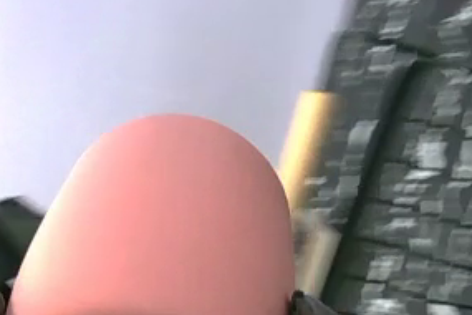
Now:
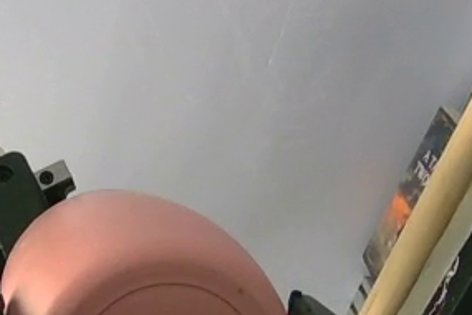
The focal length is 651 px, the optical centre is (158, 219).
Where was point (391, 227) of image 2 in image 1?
hidden
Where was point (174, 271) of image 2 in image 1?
moved
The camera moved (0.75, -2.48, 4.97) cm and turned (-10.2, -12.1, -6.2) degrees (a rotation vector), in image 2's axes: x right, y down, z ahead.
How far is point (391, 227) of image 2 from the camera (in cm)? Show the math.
In image 1: hidden, so can't triangulate
Depth ~ 76.5 cm
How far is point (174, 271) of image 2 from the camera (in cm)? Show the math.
In image 1: it moved, so can't triangulate
Depth ~ 12.0 cm
